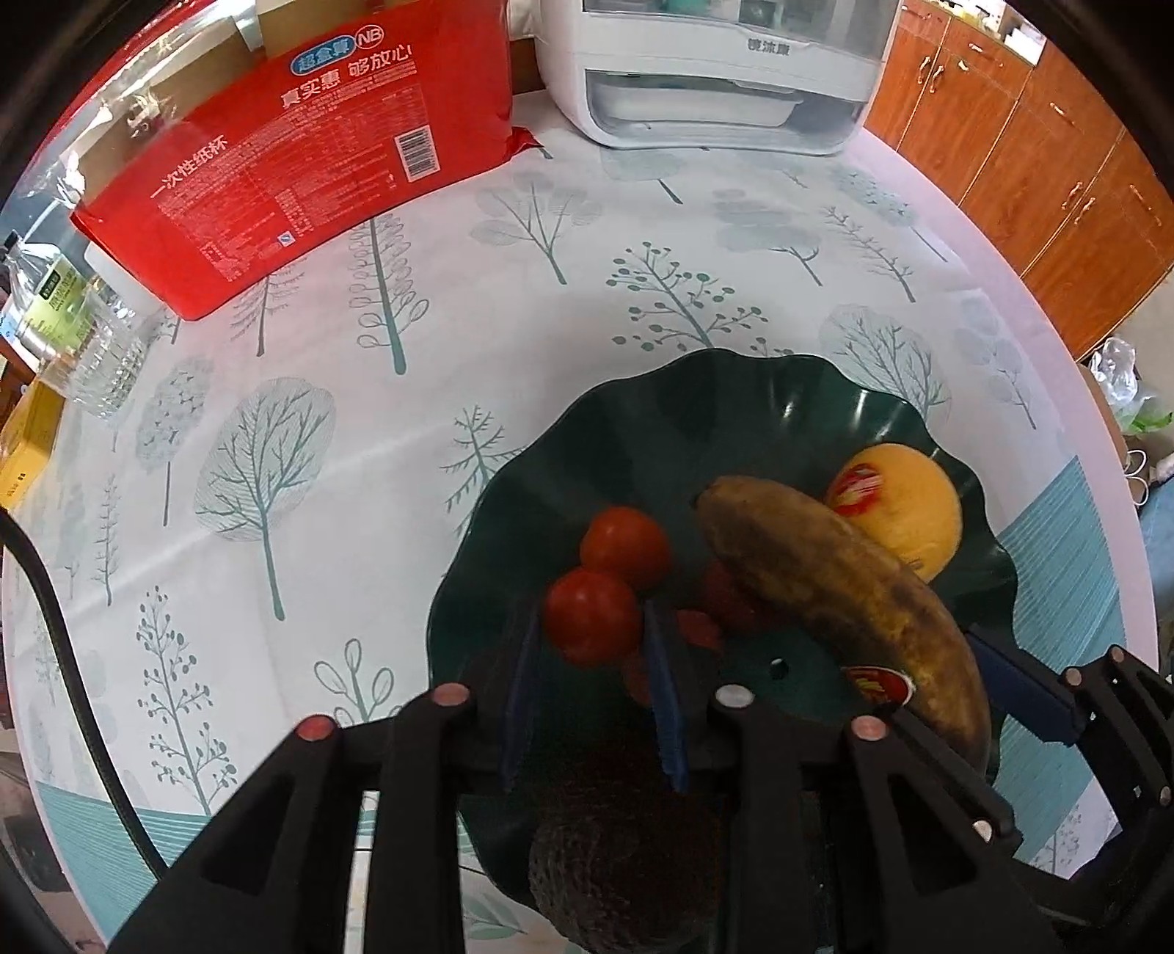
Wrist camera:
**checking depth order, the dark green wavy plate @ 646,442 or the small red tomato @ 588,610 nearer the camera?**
the small red tomato

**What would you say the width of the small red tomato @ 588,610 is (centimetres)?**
2.5 cm

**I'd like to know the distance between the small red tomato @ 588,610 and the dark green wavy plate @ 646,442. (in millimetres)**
75 mm

